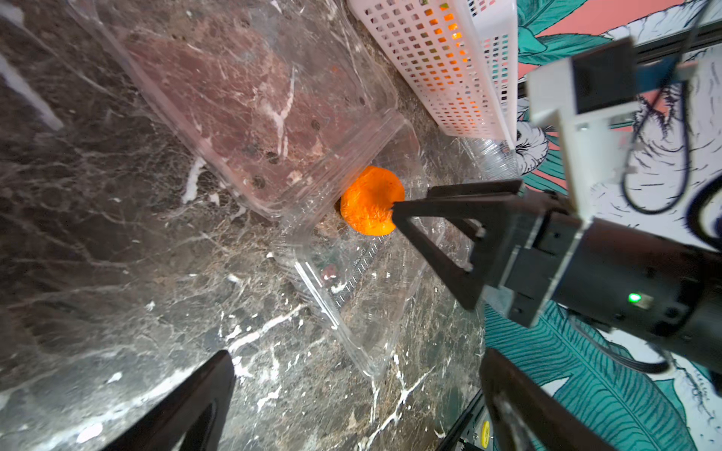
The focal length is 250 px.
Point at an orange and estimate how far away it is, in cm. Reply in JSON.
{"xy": [369, 198], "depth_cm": 21.6}
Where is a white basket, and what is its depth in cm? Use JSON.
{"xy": [434, 36], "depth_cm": 24.5}
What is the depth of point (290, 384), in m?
0.194
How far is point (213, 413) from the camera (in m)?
0.083
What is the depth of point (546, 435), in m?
0.065
